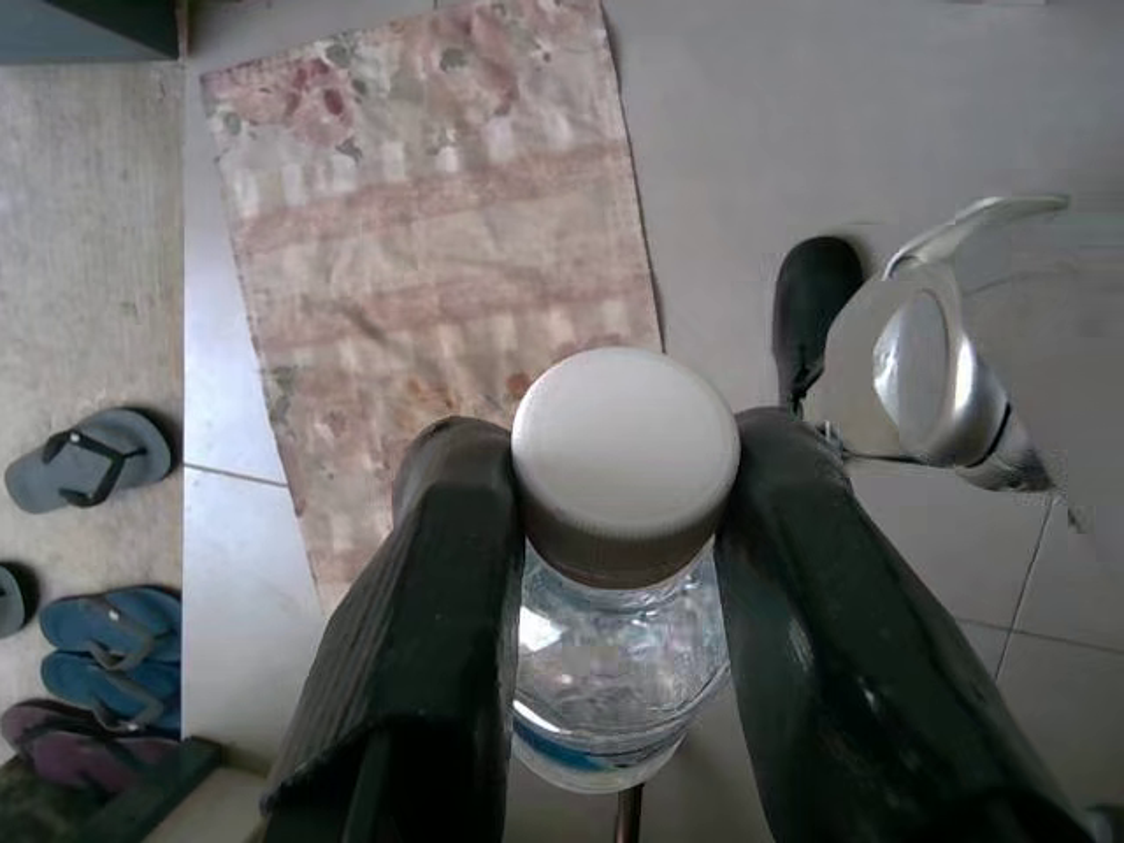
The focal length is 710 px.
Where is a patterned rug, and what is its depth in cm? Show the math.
Position in the image: (422, 227)
Edge pixels: (251, 335), (645, 252)
Span in pixels = sqrt((645 - 251)^2 + (335 - 252)^2) = 403 px
Real span: about 40.6 cm
Depth = focal length * real span / span in pixels = 710 * 40.6 / 403 = 71.5 cm
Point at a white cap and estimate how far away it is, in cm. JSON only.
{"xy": [622, 439], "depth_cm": 8.1}
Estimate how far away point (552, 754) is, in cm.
12.6
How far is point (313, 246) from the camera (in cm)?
69.4
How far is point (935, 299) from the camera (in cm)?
26.1
